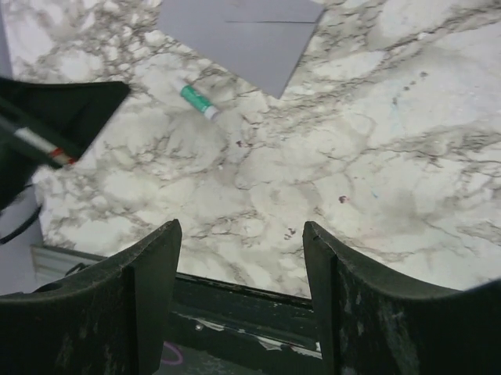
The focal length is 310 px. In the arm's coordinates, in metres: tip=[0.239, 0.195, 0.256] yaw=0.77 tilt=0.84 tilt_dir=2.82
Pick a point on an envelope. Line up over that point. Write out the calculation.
Envelope: pixel (256, 38)
Going straight down, the gripper lands at: (343, 177)
Offset right in the image: about -0.107 m
Offset up in the image: about 0.169 m
Image right, in the arm's axes = (cos(yaw), sin(yaw)) = (cos(0.77), sin(0.77)) = (0.718, 0.696)
Image up, in the arm's axes = (-sin(yaw), cos(yaw)) = (-0.696, 0.718)
Move = offset right * image right + offset up * image up = -0.107 * (0.718, 0.696) + 0.169 * (-0.696, 0.718) = (-0.194, 0.047) m
Goal = tip + move = (0.239, 0.195) + (-0.194, 0.047) = (0.045, 0.242) m
Distance to move = sqrt((-0.194)^2 + 0.047^2) = 0.200 m
Lined up before moving (within 0.02 m)? 0.200 >= 0.02, so no
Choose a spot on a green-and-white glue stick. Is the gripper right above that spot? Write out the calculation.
Green-and-white glue stick: pixel (186, 91)
Going straight down, the gripper lands at: (343, 177)
Offset right in the image: about -0.207 m
Offset up in the image: about 0.113 m
Image right, in the arm's axes = (cos(yaw), sin(yaw)) = (cos(0.77), sin(0.77)) = (0.718, 0.696)
Image up, in the arm's axes = (-sin(yaw), cos(yaw)) = (-0.696, 0.718)
Move = offset right * image right + offset up * image up = -0.207 * (0.718, 0.696) + 0.113 * (-0.696, 0.718) = (-0.227, -0.063) m
Goal = tip + move = (0.239, 0.195) + (-0.227, -0.063) = (0.012, 0.132) m
Distance to move = sqrt((-0.227)^2 + (-0.063)^2) = 0.236 m
Lined up (within 0.02 m)? 0.236 >= 0.02, so no
